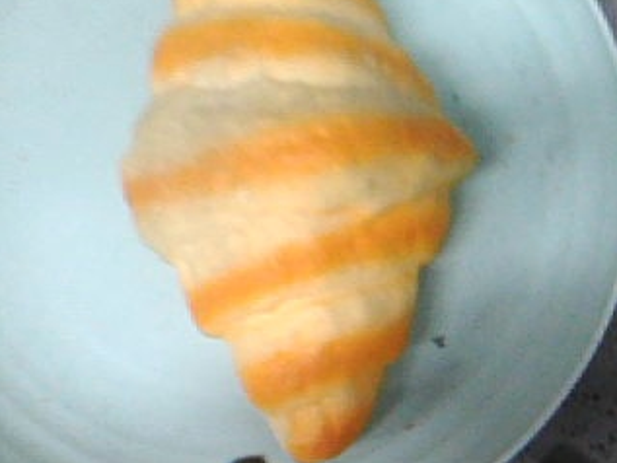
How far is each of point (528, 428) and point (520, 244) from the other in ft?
0.185

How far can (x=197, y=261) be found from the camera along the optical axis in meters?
0.227

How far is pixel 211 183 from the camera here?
0.726ft

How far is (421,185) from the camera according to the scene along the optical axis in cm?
22.6

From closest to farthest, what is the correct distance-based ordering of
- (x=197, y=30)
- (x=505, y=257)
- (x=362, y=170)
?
1. (x=362, y=170)
2. (x=197, y=30)
3. (x=505, y=257)

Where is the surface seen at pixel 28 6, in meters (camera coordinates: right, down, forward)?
(-0.076, -0.062, 0.276)

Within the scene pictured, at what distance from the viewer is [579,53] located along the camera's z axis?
0.836ft

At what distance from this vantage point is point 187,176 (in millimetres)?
224

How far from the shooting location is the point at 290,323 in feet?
0.725

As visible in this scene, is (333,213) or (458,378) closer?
(333,213)

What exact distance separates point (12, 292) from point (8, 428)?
3.6 cm

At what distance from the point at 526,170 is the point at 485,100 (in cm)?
2.4

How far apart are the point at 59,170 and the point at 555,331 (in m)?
0.139

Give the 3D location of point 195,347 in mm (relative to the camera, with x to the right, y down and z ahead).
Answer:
(-29, 30, 252)

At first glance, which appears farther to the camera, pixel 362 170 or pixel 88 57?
pixel 88 57

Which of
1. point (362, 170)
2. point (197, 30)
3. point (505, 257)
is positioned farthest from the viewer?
point (505, 257)

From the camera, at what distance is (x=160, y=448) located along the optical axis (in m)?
0.243

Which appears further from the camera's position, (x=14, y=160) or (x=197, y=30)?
(x=14, y=160)

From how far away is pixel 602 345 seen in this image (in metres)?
0.256

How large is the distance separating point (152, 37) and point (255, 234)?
0.084 meters

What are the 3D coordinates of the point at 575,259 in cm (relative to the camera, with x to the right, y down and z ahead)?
(7.1, 0.7, 24.7)

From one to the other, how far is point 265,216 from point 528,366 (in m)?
0.080

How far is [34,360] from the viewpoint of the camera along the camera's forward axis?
0.250 metres
